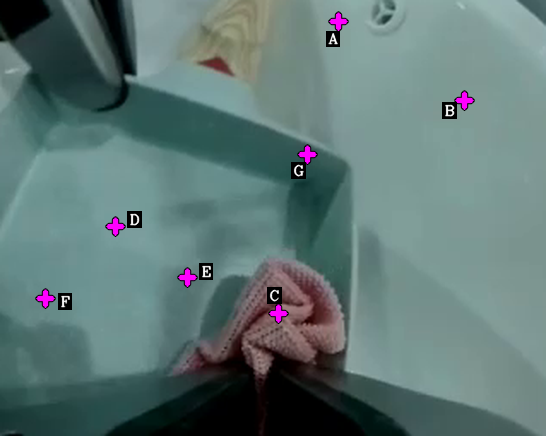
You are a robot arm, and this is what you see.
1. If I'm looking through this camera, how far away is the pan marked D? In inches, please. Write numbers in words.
Four inches
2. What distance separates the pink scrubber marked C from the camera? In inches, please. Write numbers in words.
Four inches
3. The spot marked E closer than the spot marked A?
Yes
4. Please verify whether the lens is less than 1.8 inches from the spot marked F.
No
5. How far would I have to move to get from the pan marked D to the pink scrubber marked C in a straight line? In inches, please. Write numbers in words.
Three inches
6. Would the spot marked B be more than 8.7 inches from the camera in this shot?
No
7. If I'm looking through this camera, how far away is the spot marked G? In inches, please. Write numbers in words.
Five inches
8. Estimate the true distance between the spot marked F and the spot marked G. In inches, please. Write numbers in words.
Five inches
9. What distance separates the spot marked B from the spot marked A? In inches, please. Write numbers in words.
Four inches
